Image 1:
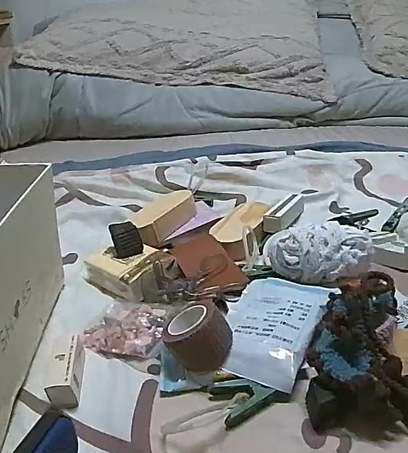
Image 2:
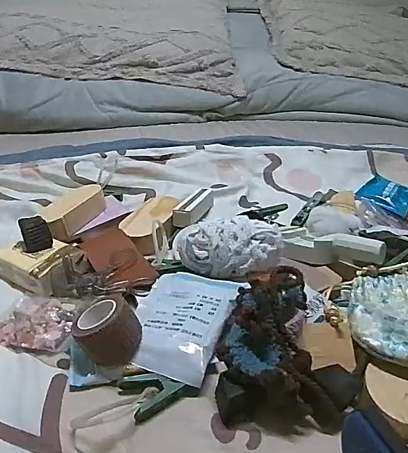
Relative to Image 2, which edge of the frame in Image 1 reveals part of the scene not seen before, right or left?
left
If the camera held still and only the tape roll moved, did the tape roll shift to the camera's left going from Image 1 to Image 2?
yes
